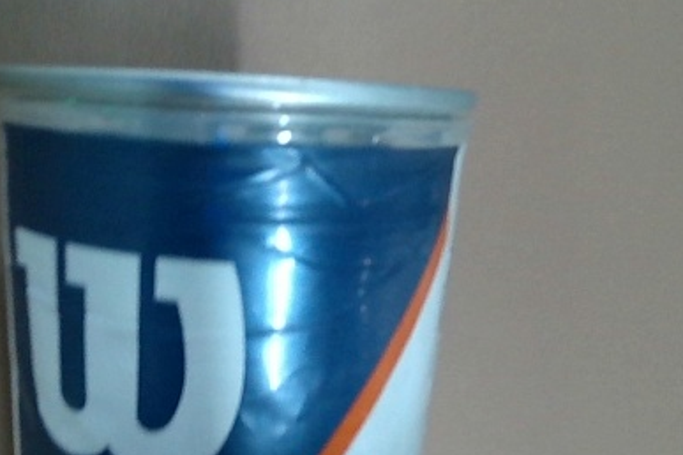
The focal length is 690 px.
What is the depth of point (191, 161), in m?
0.09
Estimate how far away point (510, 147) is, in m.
0.23
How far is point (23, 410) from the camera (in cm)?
11.5
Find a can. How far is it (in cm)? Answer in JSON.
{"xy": [230, 240], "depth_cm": 9.5}
